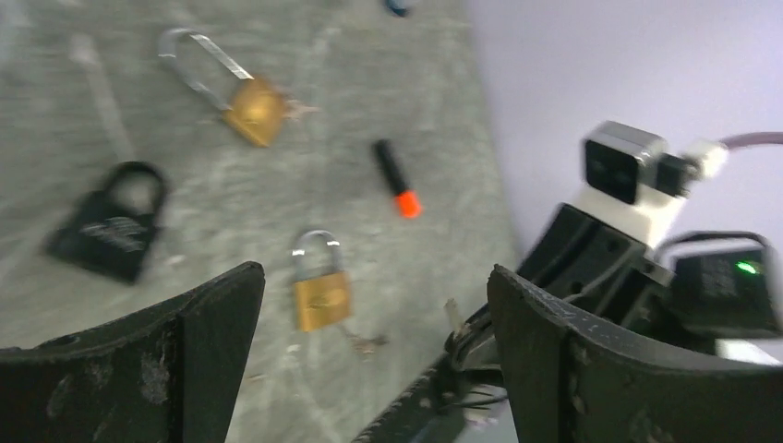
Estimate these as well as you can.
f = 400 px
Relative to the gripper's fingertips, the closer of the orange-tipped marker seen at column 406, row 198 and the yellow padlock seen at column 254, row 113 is the yellow padlock.
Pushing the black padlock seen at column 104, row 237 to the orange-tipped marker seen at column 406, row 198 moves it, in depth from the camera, farther
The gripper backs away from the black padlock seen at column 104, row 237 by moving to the right.
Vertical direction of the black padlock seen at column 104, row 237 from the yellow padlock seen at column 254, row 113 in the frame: down
